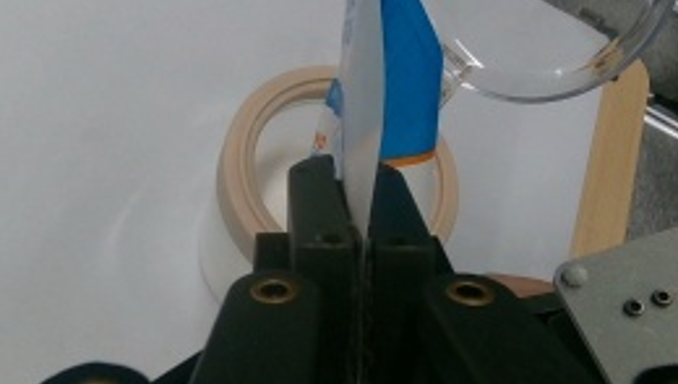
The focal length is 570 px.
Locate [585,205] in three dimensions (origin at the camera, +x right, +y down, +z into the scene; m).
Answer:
(0.146, 0.008, 0.345)

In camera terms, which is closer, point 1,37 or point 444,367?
point 444,367

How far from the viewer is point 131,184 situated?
256mm

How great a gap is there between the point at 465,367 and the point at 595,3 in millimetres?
140

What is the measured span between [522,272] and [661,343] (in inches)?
6.51

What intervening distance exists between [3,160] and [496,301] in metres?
0.239

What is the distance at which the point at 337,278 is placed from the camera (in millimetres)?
87

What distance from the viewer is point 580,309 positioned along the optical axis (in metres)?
0.148

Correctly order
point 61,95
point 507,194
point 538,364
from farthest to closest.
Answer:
point 507,194
point 61,95
point 538,364

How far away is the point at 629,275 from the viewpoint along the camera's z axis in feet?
0.485

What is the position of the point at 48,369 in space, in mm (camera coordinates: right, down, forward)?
(-117, 71, 216)

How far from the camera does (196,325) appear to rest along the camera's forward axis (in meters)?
0.241

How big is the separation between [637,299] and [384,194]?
0.265 ft

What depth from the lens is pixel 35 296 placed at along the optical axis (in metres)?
0.225

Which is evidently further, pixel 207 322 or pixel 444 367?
pixel 207 322

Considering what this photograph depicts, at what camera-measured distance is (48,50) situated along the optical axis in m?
0.269

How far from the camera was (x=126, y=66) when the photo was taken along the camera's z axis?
279mm
